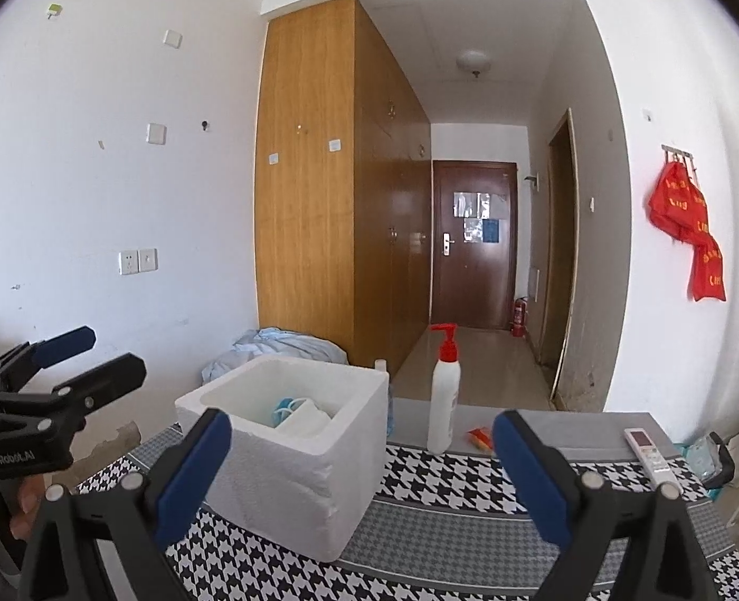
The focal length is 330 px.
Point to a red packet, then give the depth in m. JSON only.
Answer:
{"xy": [481, 437], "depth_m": 0.453}

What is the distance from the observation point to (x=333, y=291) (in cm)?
159.1

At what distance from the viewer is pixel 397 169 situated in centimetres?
217.8

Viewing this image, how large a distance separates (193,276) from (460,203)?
318.3 centimetres

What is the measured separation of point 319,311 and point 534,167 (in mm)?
2905

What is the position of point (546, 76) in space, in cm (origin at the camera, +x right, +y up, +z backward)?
(149.2, 191.5, -193.5)

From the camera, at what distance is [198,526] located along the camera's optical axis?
0.899ft

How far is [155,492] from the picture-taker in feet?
0.19

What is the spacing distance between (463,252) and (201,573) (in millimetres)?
3862

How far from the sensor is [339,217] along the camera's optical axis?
151.2 centimetres

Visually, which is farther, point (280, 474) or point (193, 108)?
point (193, 108)

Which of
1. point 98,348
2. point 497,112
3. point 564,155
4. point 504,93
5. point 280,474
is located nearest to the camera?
point 280,474

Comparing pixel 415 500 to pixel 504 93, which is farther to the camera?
pixel 504 93

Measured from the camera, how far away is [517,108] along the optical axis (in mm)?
2737

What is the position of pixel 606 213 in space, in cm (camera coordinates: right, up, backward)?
(118.0, 45.4, -125.5)

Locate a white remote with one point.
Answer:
[651, 454]

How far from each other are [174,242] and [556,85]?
8.865 feet

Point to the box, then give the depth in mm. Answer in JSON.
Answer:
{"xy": [308, 477], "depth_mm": 224}

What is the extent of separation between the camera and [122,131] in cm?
82.1

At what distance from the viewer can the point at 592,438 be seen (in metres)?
0.43
